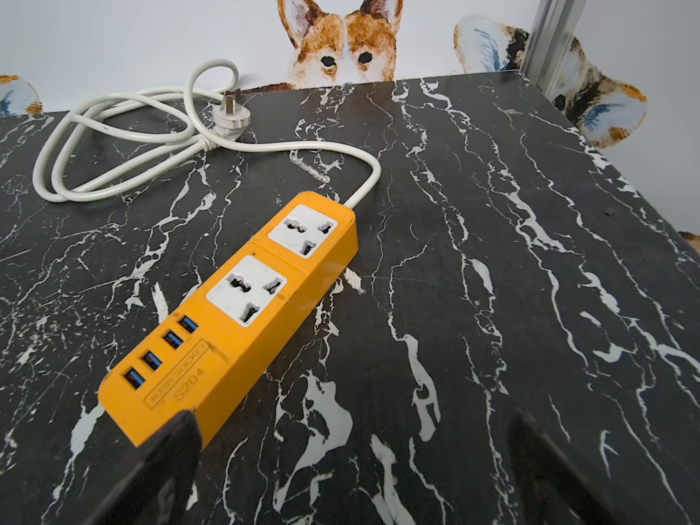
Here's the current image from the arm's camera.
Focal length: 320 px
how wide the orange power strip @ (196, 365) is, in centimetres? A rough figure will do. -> 6cm
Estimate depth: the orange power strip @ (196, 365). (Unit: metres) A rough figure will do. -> 0.15m
